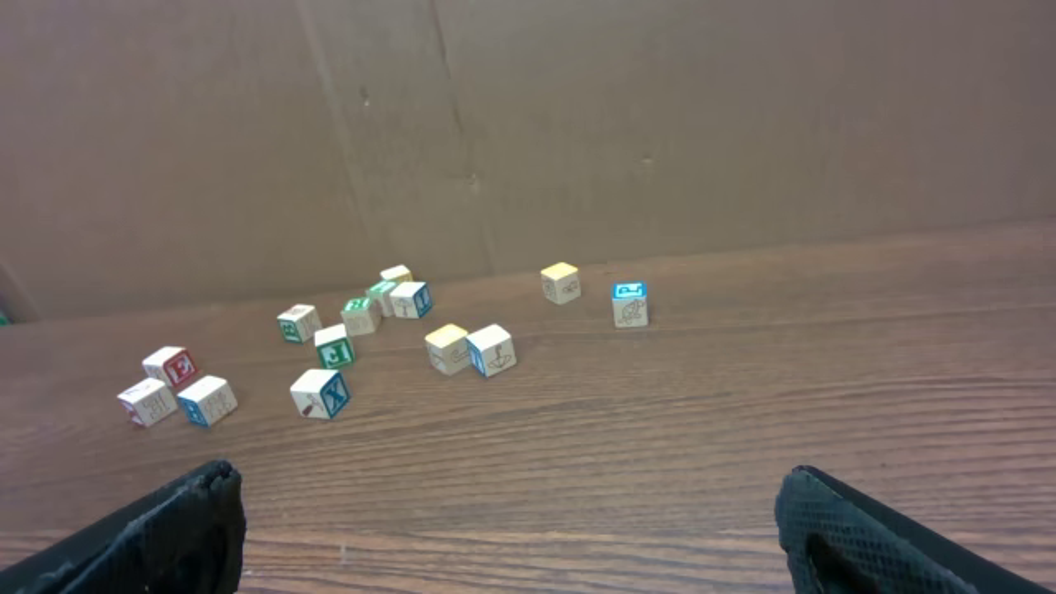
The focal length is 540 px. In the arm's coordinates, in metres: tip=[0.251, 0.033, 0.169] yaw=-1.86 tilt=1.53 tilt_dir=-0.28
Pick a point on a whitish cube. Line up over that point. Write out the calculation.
Whitish cube: at (492, 357)
Spot straight below the gripper: below the picture
Offset right in the picture ~ -0.058 m
Offset up in the picture ~ 0.310 m
Picture right, in the arm's axes = (cos(yaw), sin(yaw)) = (cos(-1.86), sin(-1.86)) = (-0.285, -0.958)
Picture up, in the arm's axes = (-sin(yaw), cos(yaw)) = (0.958, -0.285)
Move = offset right * picture right + offset up * picture up = -0.058 * (-0.285, -0.958) + 0.310 * (0.958, -0.285) = (0.314, -0.033) m
New position = tip + move = (0.251, 0.033) + (0.314, -0.033) = (0.565, 0.000) m
Distance to move = sqrt(0.314**2 + (-0.033)**2) = 0.316 m
Lined up already (within 0.02 m)? 0.316 >= 0.02, so no
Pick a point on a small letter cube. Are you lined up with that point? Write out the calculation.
Small letter cube: at (629, 291)
Spot straight below the gripper: below the picture
Offset right in the picture ~ 0.067 m
Offset up in the picture ~ 0.363 m
Picture right, in the arm's axes = (cos(yaw), sin(yaw)) = (cos(-1.86), sin(-1.86)) = (-0.285, -0.958)
Picture up, in the arm's axes = (-sin(yaw), cos(yaw)) = (0.958, -0.285)
Move = offset right * picture right + offset up * picture up = 0.067 * (-0.285, -0.958) + 0.363 * (0.958, -0.285) = (0.329, -0.168) m
New position = tip + move = (0.251, 0.033) + (0.329, -0.168) = (0.580, -0.135) m
Distance to move = sqrt(0.329**2 + (-0.168)**2) = 0.369 m
Lined up (within 0.02 m)? 0.369 >= 0.02, so no
